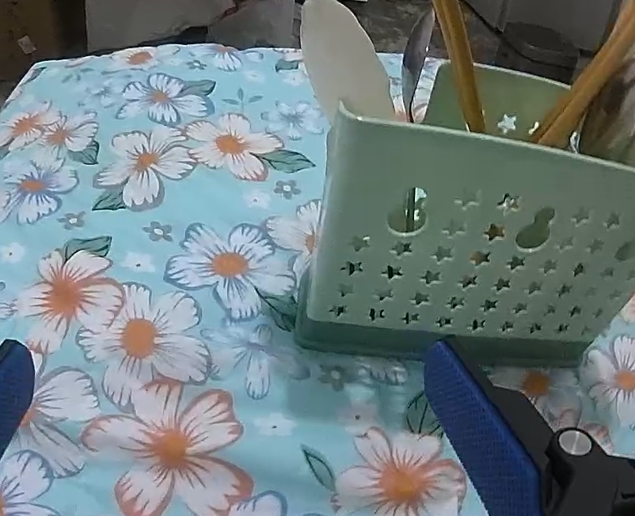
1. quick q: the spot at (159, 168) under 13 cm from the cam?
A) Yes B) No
B) No
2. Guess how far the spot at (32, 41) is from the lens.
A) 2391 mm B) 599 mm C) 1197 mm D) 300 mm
C) 1197 mm
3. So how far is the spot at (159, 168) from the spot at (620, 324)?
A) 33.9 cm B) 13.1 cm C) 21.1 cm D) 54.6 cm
A) 33.9 cm
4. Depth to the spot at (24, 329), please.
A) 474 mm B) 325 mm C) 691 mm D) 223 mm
D) 223 mm
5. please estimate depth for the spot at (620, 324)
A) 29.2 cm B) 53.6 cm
A) 29.2 cm
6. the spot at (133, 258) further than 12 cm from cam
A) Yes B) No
A) Yes
